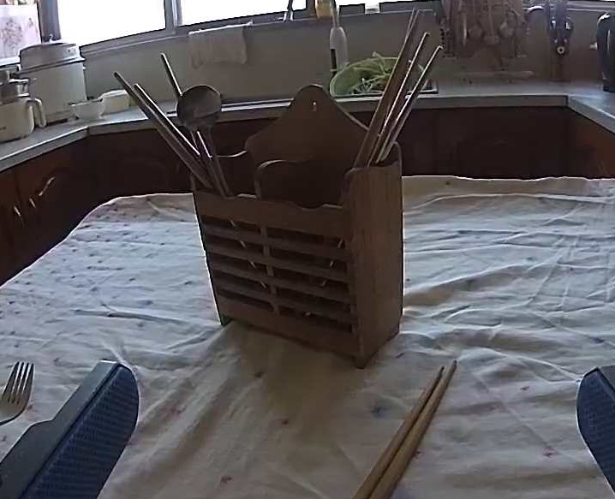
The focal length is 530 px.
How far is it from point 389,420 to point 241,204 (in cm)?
17.9

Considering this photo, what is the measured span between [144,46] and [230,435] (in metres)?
2.036

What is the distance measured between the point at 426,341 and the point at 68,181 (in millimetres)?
1391

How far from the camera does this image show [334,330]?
1.202 feet

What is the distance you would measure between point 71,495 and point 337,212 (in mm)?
263

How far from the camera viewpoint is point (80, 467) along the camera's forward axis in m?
0.084

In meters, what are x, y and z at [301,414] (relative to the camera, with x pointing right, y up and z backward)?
(-0.005, -0.104, -0.321)

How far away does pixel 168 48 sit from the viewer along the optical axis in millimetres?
1961

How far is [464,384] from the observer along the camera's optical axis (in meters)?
0.325

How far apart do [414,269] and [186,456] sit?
288 mm

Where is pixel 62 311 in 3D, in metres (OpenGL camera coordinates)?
(-0.241, -0.064, -0.479)

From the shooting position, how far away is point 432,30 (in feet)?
5.507

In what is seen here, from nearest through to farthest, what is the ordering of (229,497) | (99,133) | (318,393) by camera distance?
(229,497) → (318,393) → (99,133)

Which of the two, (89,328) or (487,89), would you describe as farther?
(487,89)

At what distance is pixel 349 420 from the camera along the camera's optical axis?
30.9 centimetres

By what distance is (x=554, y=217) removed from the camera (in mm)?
561

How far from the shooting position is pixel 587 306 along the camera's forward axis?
15.03 inches

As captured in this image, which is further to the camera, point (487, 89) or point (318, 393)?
point (487, 89)

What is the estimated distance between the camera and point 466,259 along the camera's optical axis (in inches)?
19.65

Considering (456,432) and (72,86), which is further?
(72,86)

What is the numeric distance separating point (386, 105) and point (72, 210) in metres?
1.388

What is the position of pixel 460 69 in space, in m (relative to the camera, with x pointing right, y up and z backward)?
(0.498, 0.590, -1.612)

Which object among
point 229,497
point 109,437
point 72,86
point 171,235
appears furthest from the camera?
point 72,86
